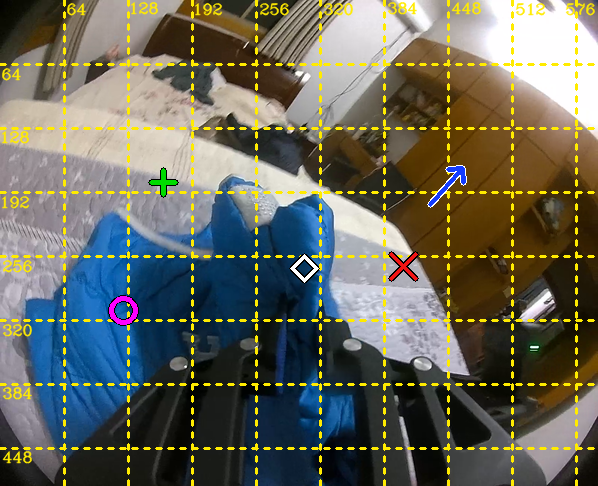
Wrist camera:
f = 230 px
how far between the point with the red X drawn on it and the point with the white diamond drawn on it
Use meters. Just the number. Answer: 0.637
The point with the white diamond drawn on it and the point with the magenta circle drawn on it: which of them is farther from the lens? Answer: point with the magenta circle drawn on it
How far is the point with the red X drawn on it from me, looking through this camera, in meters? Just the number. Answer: 0.659
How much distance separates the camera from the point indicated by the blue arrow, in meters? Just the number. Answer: 1.385
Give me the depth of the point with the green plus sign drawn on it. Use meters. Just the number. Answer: 0.293
